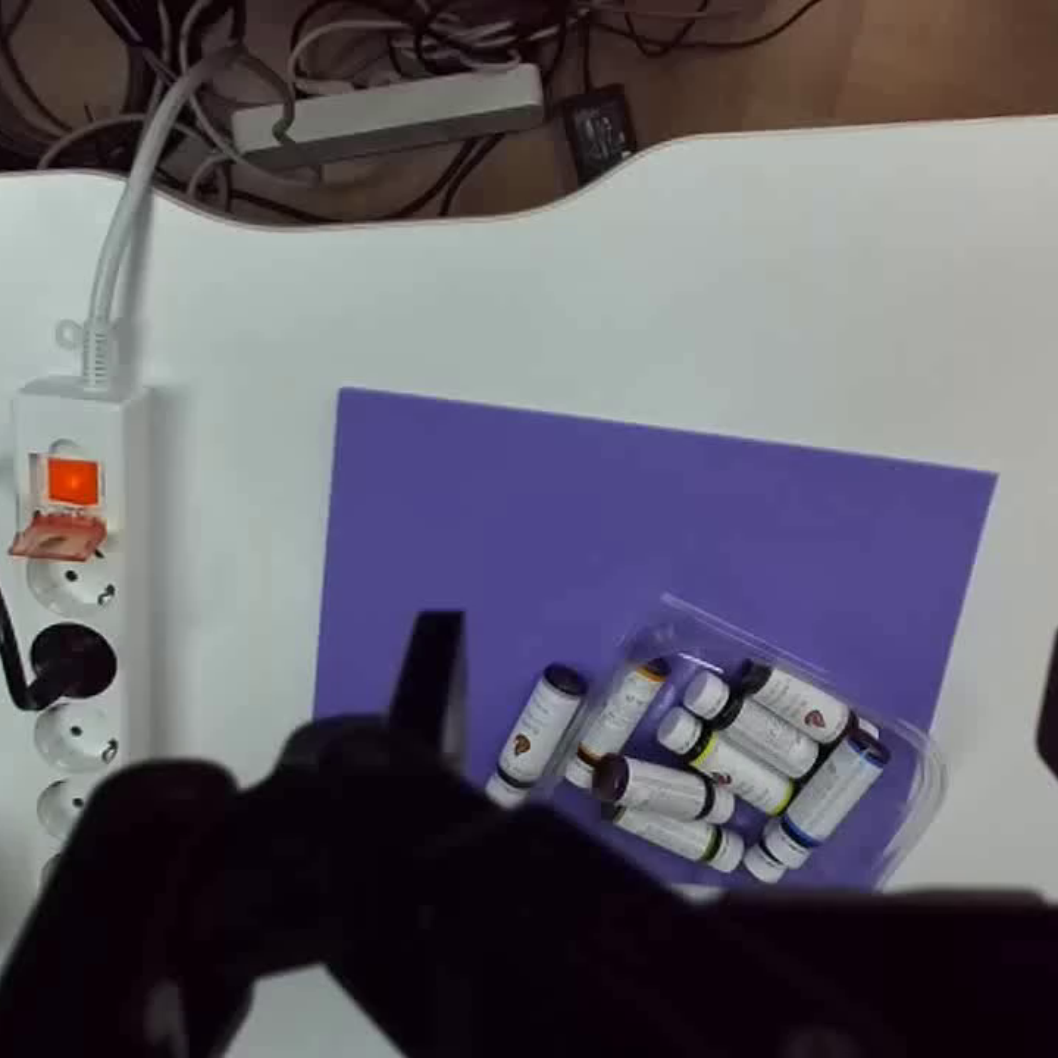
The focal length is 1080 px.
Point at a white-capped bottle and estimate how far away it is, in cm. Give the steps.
Pixel: (713, 758)
Opposite edges: (661, 721), (787, 805)
Apparent size = sqrt((787 - 661)^2 + (805 - 721)^2) = 151 px
Real size ≈ 7.9 cm
Distance = focal length * real size / apparent size = 1080 * 7.9 / 151 = 56.5 cm
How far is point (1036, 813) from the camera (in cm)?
60.3
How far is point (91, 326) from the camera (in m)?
0.474
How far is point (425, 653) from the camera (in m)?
0.140
